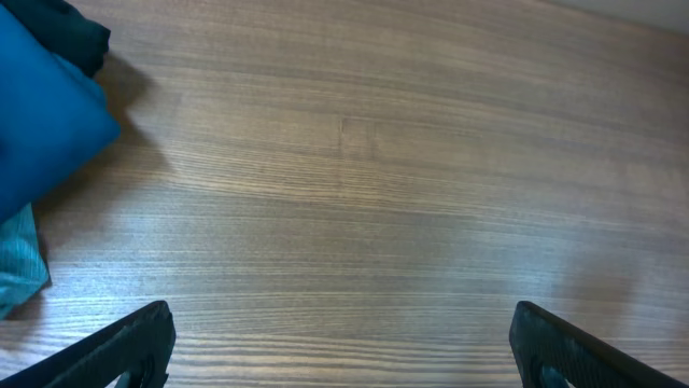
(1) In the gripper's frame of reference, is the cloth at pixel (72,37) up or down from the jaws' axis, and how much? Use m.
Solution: Up: 0.064 m
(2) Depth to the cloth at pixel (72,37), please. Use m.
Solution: 0.269 m
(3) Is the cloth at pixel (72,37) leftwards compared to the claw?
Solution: Yes
